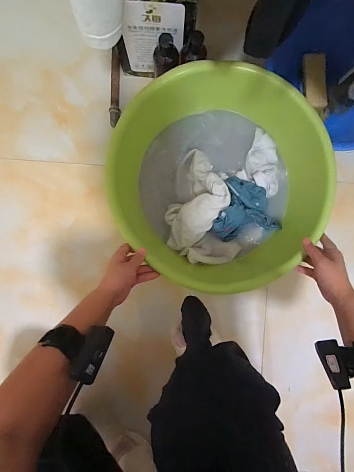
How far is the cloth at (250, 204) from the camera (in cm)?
62.4
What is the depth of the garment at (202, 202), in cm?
63.3
